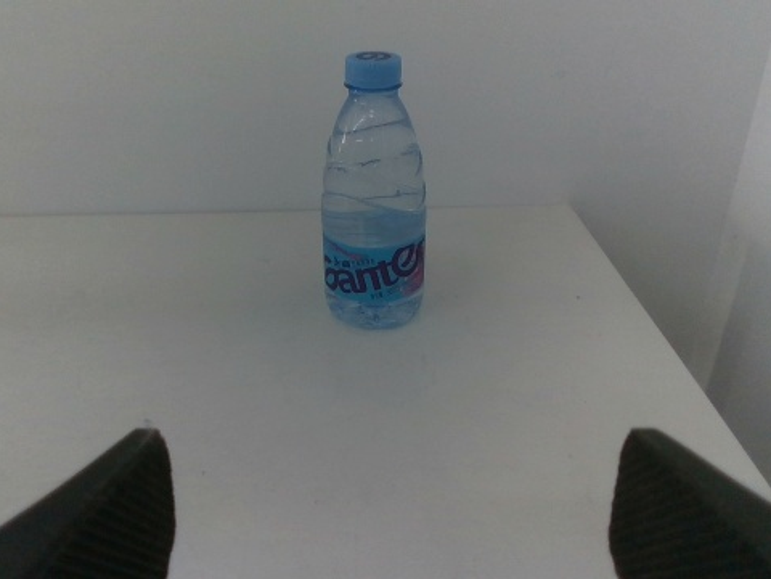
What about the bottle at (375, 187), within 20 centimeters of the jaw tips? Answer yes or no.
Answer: No
